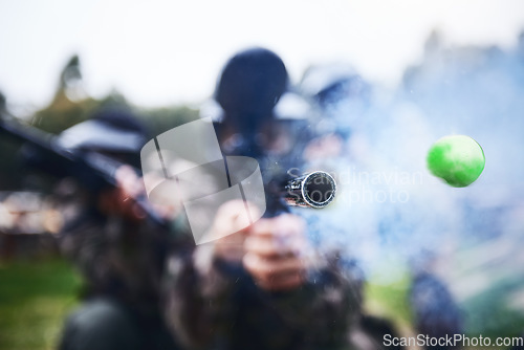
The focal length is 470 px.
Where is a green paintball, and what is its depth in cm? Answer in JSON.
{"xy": [456, 160], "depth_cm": 14.1}
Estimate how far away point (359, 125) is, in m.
0.170
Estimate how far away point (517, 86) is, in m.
0.174
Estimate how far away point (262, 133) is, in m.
0.160
